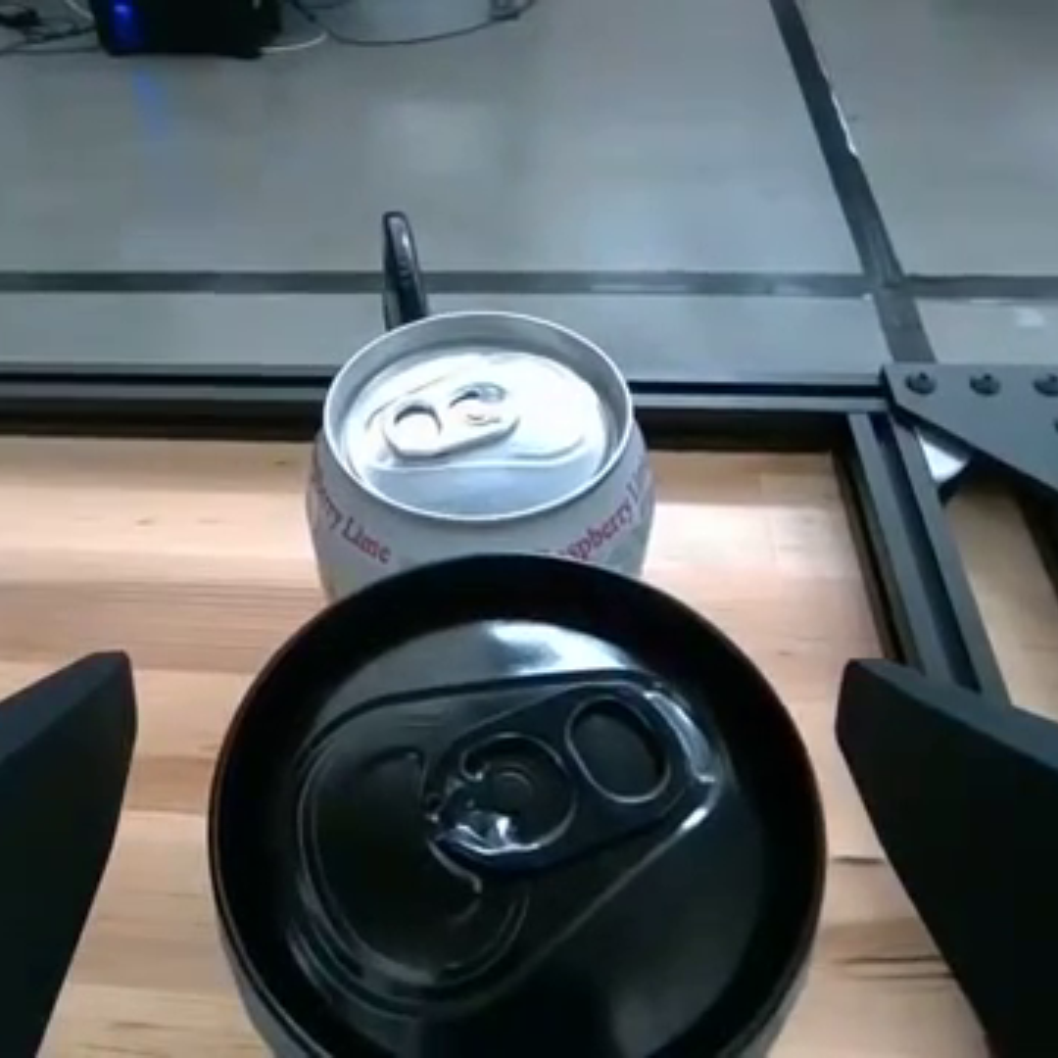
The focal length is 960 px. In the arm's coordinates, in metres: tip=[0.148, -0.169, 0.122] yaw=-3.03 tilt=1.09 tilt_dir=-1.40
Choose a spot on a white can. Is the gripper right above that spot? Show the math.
White can: pixel (483, 442)
Spot straight below the gripper: (513, 687)
Error right in the picture: about -0.003 m
Error up in the picture: about 0.064 m
Picture right, in the arm's axes = (cos(yaw), sin(yaw)) = (cos(-3.03), sin(-3.03)) = (-0.994, -0.111)
Picture up, in the arm's axes = (-sin(yaw), cos(yaw)) = (0.111, -0.994)
Move = error right * picture right + error up * picture up = -0.003 * (-0.994, -0.111) + 0.064 * (0.111, -0.994) = (0.010, -0.063) m
Target = tip + move = (0.148, -0.169) + (0.010, -0.063) = (0.158, -0.232) m
Length of the move = sqrt(0.010^2 + (-0.063)^2) = 0.064 m
Lined up (within 0.02 m)? 0.064 >= 0.02, so no
